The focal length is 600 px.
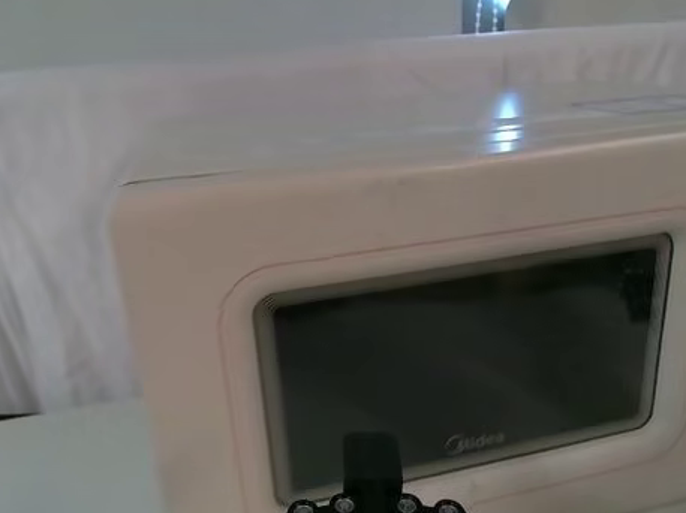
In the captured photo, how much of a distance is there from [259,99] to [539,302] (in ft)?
1.22

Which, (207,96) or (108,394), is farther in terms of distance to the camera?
(108,394)

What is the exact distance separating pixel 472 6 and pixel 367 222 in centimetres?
69.9

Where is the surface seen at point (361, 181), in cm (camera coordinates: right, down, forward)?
(0.8, -3.3, 26.0)

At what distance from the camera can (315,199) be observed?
0.837 ft

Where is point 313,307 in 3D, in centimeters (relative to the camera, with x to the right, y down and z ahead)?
(-1.4, 2.4, 27.8)

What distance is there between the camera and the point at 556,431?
0.35 metres

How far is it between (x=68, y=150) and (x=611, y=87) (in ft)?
1.59

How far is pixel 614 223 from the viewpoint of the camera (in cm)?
30.0

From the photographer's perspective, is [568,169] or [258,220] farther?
[568,169]

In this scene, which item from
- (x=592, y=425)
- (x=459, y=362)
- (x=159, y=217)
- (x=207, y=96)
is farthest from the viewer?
(x=207, y=96)

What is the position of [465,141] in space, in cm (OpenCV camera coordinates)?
(6.3, -6.0, 30.7)

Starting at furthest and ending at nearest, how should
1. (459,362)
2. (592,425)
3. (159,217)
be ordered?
1. (592,425)
2. (459,362)
3. (159,217)

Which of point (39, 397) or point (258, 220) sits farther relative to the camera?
point (39, 397)

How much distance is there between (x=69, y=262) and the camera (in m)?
0.58

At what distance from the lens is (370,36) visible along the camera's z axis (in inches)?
32.35

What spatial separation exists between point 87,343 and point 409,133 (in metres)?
0.43

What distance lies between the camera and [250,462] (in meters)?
0.29

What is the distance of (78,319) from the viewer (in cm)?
59.6

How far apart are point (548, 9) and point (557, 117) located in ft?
2.01

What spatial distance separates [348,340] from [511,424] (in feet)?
0.38

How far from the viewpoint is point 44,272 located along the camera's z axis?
1.879 feet

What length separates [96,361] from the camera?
61.5cm
